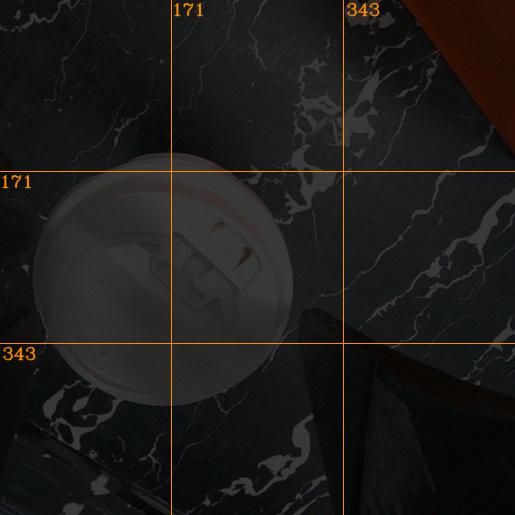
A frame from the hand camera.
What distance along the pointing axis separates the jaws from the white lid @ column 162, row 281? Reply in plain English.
Roughly 7 millimetres.
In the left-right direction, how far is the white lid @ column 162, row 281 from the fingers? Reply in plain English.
For the white lid @ column 162, row 281: 1 millimetre to the left.
